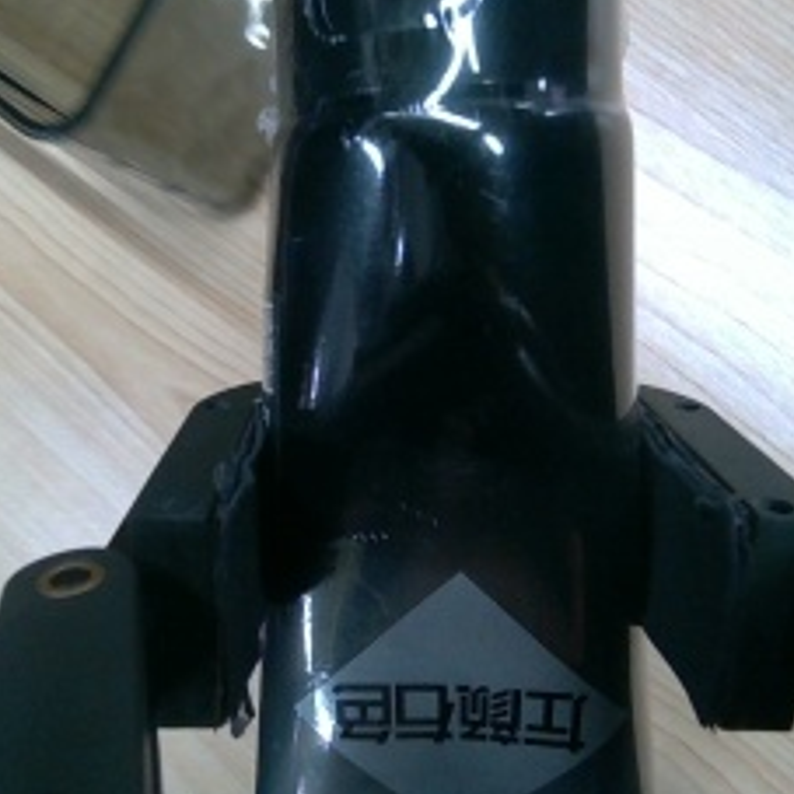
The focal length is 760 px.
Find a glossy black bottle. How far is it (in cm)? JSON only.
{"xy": [445, 708], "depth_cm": 7.7}
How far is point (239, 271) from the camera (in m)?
0.21
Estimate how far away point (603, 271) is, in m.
0.08
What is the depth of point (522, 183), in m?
0.08
